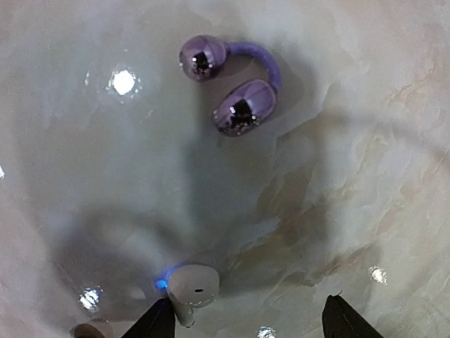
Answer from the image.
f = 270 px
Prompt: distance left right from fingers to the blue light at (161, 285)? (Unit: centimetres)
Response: Left: 3 centimetres

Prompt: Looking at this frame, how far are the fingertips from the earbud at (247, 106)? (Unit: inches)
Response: About 3 inches

